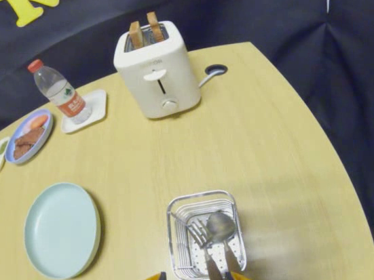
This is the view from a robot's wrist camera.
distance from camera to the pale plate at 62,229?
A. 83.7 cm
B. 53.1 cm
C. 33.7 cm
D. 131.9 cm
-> C
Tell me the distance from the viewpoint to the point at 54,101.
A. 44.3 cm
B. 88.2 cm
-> A
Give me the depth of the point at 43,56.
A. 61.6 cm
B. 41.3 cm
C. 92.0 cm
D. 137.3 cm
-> A
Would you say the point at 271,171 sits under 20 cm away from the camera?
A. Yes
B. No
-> B
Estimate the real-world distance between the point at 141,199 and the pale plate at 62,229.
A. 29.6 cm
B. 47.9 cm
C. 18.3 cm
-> C
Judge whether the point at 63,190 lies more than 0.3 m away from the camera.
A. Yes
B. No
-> A
